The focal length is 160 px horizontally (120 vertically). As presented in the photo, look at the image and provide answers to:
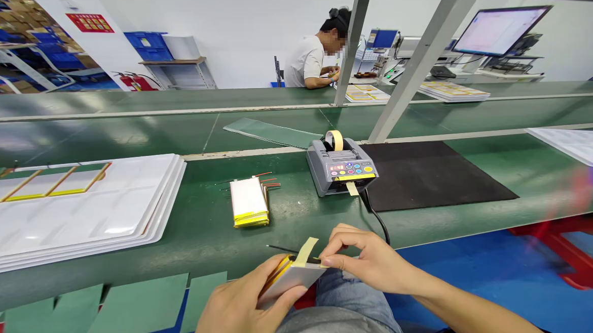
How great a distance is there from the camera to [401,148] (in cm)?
57.6

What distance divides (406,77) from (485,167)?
1.580 ft

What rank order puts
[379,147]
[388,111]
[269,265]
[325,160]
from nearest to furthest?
[269,265]
[325,160]
[388,111]
[379,147]

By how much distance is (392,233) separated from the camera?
1.130 ft

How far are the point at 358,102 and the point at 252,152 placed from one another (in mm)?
777

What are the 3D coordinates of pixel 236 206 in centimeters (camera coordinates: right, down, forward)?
(-11.9, 10.7, 32.6)

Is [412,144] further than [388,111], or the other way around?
[412,144]

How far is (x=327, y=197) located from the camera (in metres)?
0.414

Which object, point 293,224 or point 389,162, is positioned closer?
point 293,224

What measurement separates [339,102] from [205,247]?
3.173 ft

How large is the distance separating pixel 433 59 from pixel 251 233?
652 mm

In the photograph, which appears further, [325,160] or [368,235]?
[325,160]

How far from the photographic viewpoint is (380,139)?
57.1 cm

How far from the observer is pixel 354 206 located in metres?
0.399

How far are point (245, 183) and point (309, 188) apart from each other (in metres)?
0.166

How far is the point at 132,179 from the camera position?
16.31 inches

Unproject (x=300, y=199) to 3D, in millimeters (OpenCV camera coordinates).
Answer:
(12, 112, 411)

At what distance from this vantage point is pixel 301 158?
530mm

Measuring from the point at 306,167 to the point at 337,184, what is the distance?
0.573 feet

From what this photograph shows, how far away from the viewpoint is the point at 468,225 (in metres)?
0.360

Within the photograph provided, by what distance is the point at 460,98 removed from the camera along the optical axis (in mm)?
976

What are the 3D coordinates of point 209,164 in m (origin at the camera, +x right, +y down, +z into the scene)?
(-0.275, -0.010, 0.518)

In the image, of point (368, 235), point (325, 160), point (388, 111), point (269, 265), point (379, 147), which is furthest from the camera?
point (379, 147)
